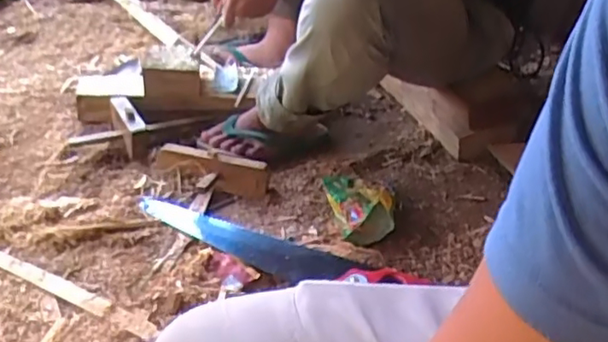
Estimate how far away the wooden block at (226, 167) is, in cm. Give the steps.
Edges: (156, 157), (268, 183)
Real span ≈ 19.4 cm
Span in pixels = √((268 − 156)² + (183 − 157)²) = 115 px
Focal length ≈ 610 px
Distance from the camera = focal length × real span / span in pixels = 610 × 19.4 / 115 = 102.9 cm
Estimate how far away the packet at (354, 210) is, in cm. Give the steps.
Edges: (327, 201), (394, 201)
Real span ≈ 10.8 cm
Span in pixels = 394 − 327 = 67 px
Distance from the camera = focal length × real span / span in pixels = 610 × 10.8 / 67 = 98.3 cm
